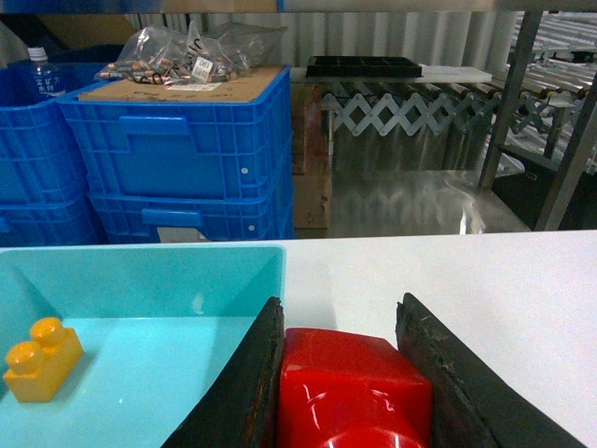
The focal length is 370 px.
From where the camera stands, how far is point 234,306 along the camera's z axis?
0.446 meters

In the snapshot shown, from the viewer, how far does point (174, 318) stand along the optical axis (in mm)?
453

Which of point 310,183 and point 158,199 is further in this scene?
point 310,183

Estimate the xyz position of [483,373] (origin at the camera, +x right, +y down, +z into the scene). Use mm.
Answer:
(34, 26, 70)

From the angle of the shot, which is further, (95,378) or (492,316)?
(492,316)

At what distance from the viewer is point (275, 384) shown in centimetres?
7.7

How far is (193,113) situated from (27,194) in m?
0.311

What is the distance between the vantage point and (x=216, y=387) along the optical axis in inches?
2.67

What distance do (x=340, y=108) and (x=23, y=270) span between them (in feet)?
4.026

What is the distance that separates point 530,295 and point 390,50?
1.809 metres

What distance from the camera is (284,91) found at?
801 millimetres

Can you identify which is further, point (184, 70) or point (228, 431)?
point (184, 70)

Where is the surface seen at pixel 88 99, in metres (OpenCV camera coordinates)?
(-0.339, -0.212, 0.589)

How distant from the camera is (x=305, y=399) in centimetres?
7.5

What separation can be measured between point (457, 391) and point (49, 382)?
0.414m

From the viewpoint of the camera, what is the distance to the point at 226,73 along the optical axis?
0.766 metres

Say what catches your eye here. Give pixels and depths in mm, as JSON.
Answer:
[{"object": "red block", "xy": [351, 393], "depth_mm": 76}]

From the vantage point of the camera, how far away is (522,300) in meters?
0.499
